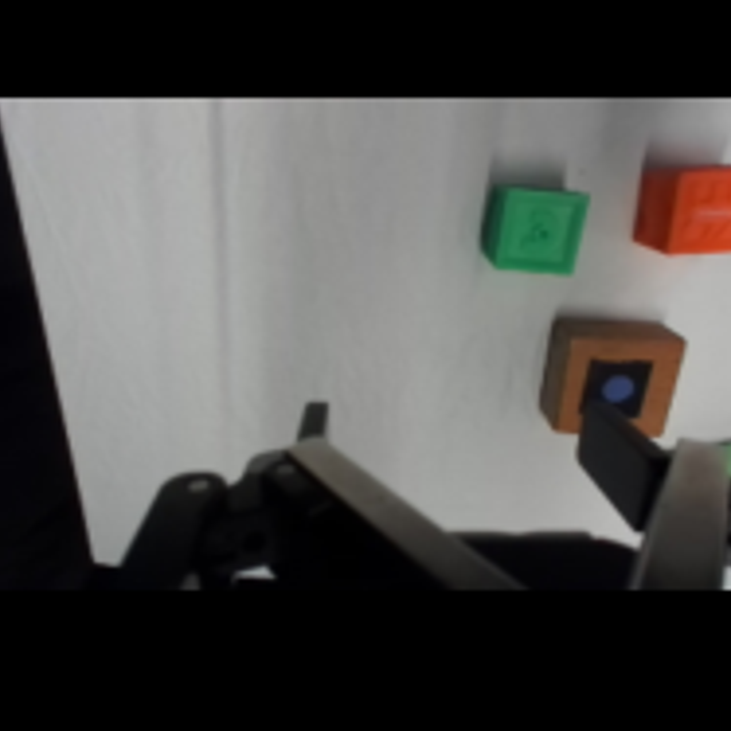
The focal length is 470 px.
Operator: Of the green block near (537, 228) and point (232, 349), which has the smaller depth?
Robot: Looking at the green block near (537, 228) and point (232, 349), the camera sits closer to the green block near (537, 228).
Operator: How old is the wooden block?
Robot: The photo can't show how old it is.
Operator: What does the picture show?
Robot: A robot gripper is over a white surface with a green block, an orange-red block and a wooden block with a blue dot on a black square.
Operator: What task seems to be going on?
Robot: Possibly picking up blocks
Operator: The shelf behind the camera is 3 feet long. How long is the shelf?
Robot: 3 feet
